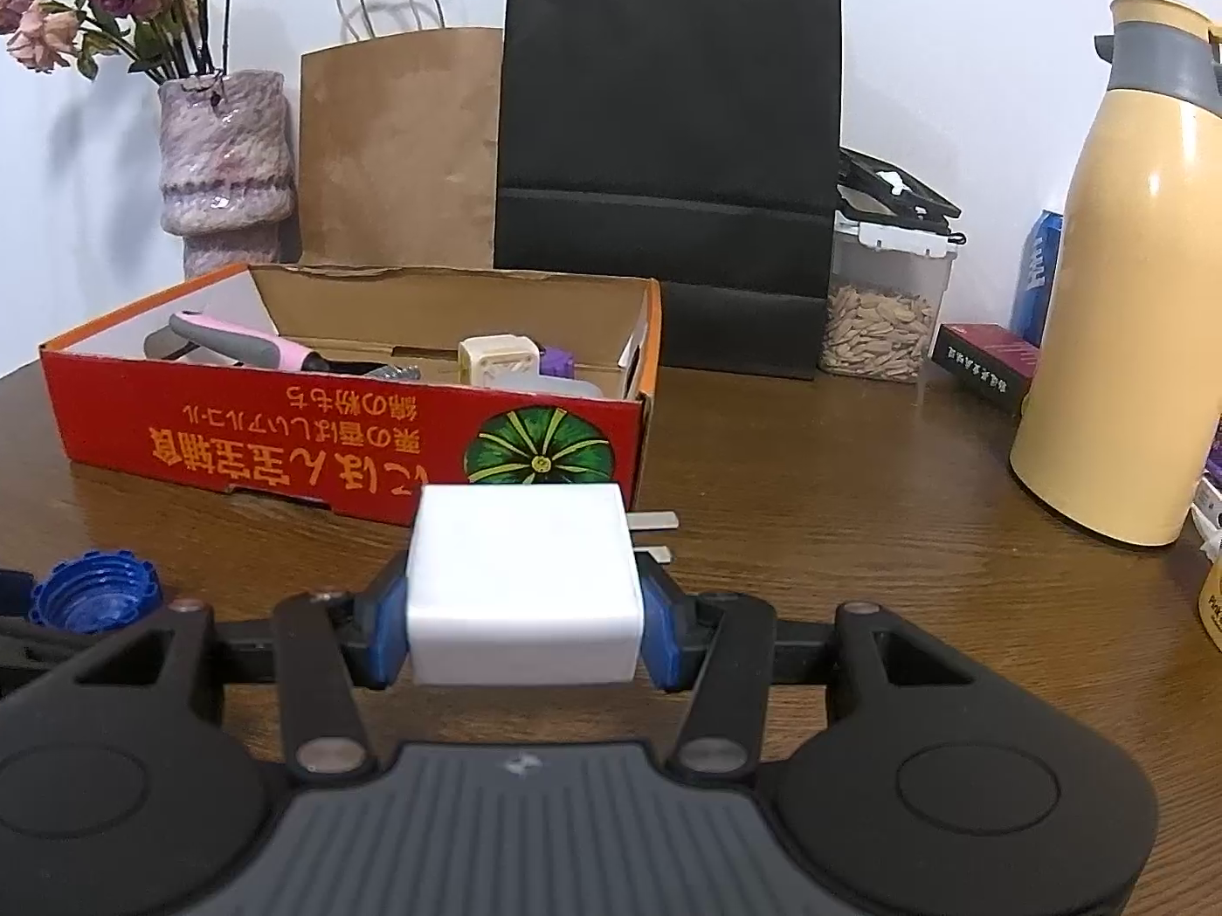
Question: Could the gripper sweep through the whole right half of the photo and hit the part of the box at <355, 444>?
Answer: No.

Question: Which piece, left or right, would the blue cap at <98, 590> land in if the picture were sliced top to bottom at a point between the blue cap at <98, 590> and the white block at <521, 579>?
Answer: Left.

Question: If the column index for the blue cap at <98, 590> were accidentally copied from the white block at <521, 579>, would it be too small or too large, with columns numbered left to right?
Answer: Too large.

